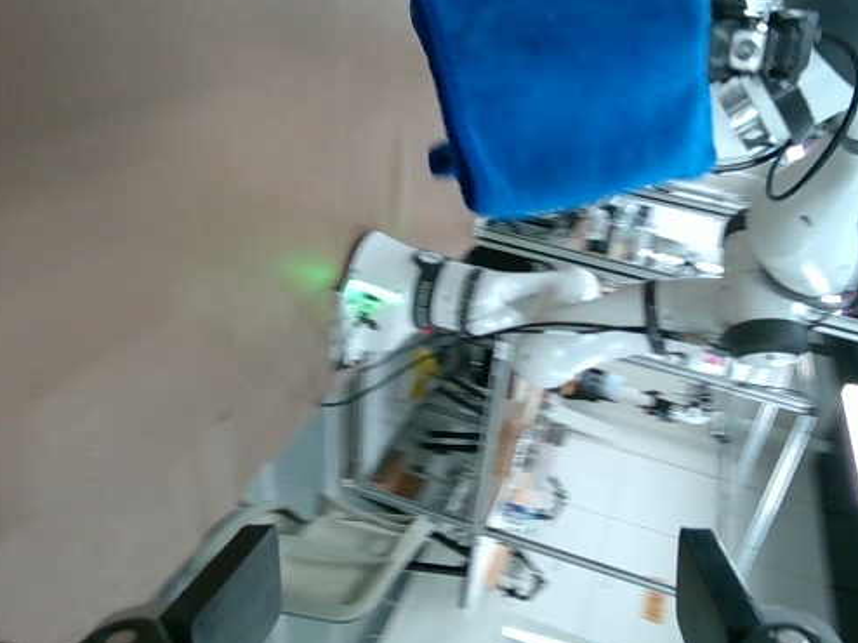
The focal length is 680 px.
Query: What's the along-axis gap between the gripper tips and the towel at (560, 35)?
Options: 14.3 cm | 7.7 cm | 4.2 cm
Result: 7.7 cm
Query: What translation, sideways and vertical only, points the jaws at the towel?
Options: left: 2.3 cm / up: 15.0 cm | right: 2.3 cm / up: 15.0 cm | right: 2.3 cm / down: 15.0 cm | left: 2.3 cm / down: 15.0 cm
Result: right: 2.3 cm / up: 15.0 cm
